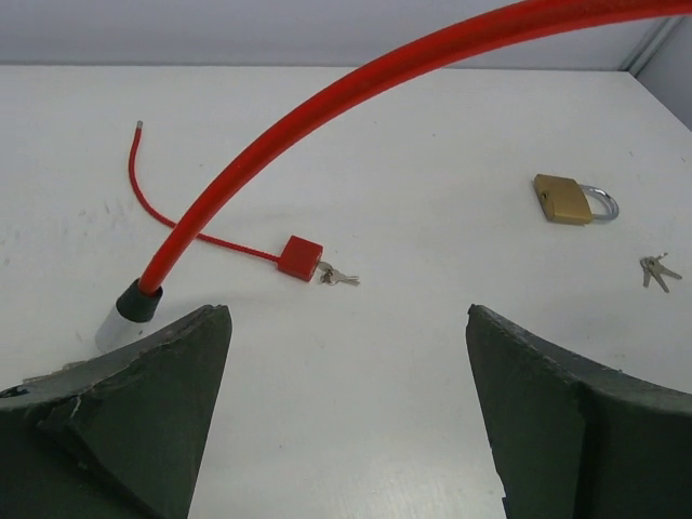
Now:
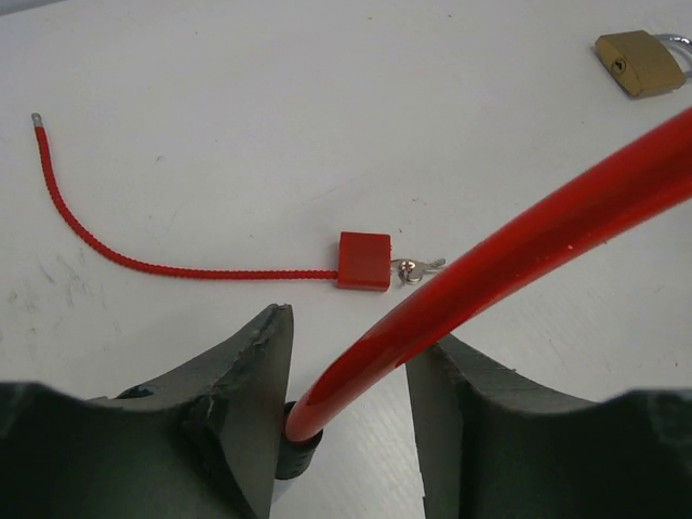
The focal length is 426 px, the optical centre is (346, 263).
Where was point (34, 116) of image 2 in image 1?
[138, 122]
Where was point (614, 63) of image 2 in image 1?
[542, 194]
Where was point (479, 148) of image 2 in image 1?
[415, 219]
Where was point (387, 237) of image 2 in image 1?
[321, 247]
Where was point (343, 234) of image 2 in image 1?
[292, 236]
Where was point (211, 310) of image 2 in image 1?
[193, 257]
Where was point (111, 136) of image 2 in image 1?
[178, 145]
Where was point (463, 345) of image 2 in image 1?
on the gripper
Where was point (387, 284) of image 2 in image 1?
[309, 278]
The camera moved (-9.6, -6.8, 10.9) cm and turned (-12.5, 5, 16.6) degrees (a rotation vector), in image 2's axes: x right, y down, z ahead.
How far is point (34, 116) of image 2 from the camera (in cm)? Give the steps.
In image 1: (138, 122)
Lens distortion: small
With the camera's turn undone = (138, 122) rotated by (12.5, -5, -16.6) degrees = (17, 83)
Disparity in y = 83 - 116 = -33 px
Pixels from centre = 83 - 263 = -180 px
Depth = (focal length * move down - pixels from centre * move ahead) / disparity = (426 * (-6.8) - (-180) * 10.9) / (-33) = (-2896.8 - (-1962)) / (-33) = -934.8 / (-33) = 28.3 cm
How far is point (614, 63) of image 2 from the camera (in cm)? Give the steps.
In image 1: (542, 194)
Lens distortion: small
With the camera's turn undone = (542, 194) rotated by (12.5, -5, -16.6) degrees = (469, 47)
Disparity in x = 469 - 614 = -145 px
Pixels from centre = 469 - 346 = 123 px
Depth = (focal length * move right - pixels from centre * move ahead) / disparity = (426 * (-9.6) - 123 * 10.9) / (-145) = (-4089.6 - 1340.7) / (-145) = -5430.3 / (-145) = 37.5 cm
